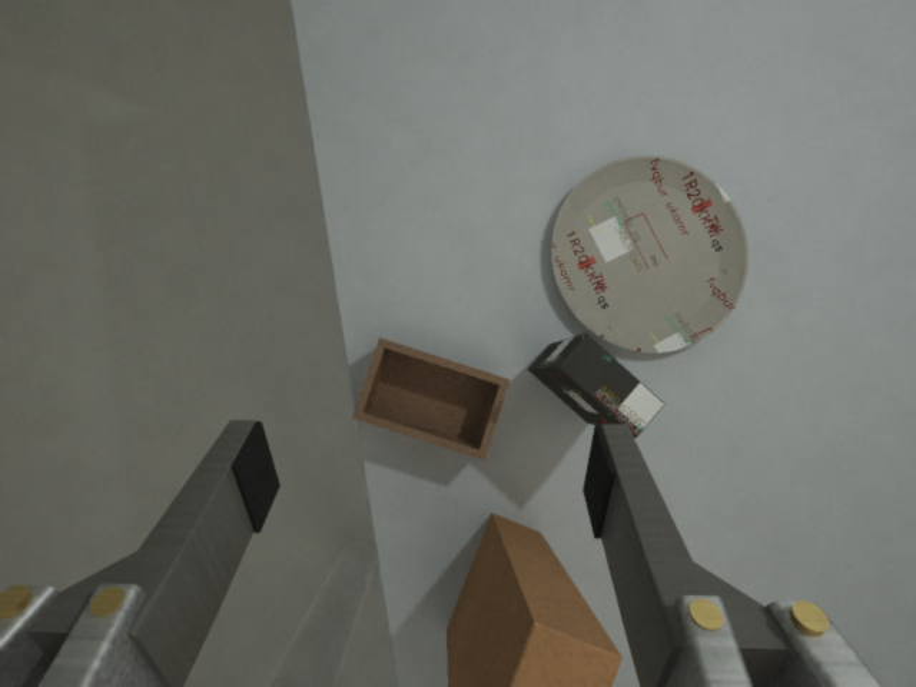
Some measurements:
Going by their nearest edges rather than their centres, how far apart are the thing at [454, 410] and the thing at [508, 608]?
Approx. 0.04 m

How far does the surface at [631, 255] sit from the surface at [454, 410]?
Approx. 0.17 m

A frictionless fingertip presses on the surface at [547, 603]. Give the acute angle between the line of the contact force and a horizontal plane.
Approx. 0 deg

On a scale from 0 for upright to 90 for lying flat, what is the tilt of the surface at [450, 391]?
Approx. 90 deg

